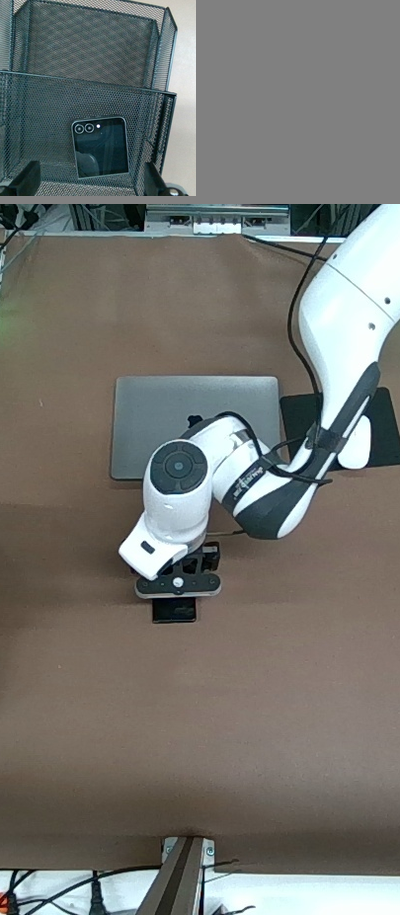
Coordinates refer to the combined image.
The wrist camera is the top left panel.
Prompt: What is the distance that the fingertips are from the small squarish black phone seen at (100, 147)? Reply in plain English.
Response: The small squarish black phone seen at (100, 147) is 7.2 cm away.

